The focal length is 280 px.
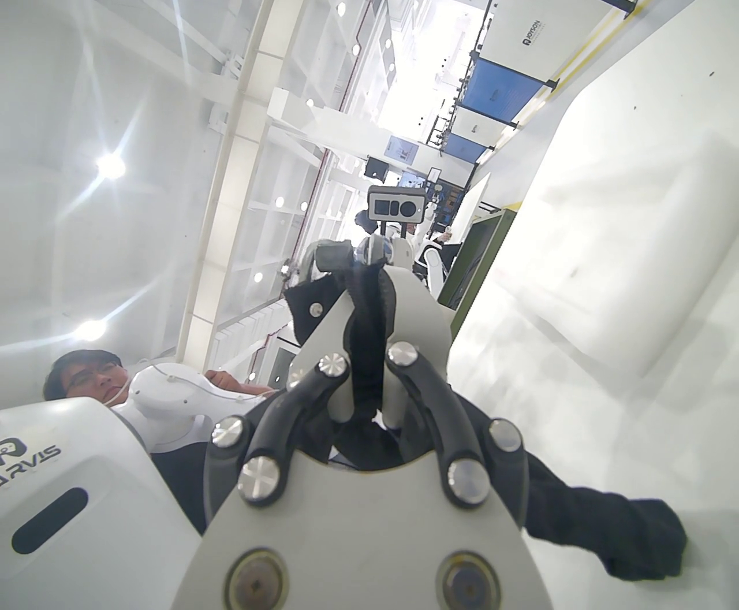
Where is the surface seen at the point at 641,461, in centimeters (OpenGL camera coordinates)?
(17.7, -10.9, -16.3)

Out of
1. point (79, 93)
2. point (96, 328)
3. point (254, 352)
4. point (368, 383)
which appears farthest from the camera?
point (254, 352)

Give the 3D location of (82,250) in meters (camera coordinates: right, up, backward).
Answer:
(-3.343, 0.501, -3.025)

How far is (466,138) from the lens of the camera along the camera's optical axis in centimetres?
472.9

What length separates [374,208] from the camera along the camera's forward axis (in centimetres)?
30.5

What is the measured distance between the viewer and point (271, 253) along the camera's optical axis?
598.2 cm

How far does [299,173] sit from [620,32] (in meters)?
5.268

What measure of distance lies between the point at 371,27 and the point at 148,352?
7456 millimetres

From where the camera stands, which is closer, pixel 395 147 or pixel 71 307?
pixel 71 307

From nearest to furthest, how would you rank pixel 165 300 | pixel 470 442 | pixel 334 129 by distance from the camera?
pixel 470 442 → pixel 165 300 → pixel 334 129

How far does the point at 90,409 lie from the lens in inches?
12.25

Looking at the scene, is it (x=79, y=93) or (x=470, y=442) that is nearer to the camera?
(x=470, y=442)

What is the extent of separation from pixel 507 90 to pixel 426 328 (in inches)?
173.51

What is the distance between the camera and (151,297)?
4079 millimetres

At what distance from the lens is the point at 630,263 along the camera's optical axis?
178mm

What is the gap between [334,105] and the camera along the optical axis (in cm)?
558.6

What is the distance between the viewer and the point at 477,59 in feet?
9.861

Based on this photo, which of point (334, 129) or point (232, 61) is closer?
point (232, 61)

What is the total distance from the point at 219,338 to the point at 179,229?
211.7 cm

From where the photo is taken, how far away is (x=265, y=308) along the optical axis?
616.3 cm

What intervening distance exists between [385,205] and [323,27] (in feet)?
20.262

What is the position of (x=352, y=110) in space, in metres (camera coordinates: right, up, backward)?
(-0.333, 3.974, -5.894)

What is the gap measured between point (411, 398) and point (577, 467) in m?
0.224
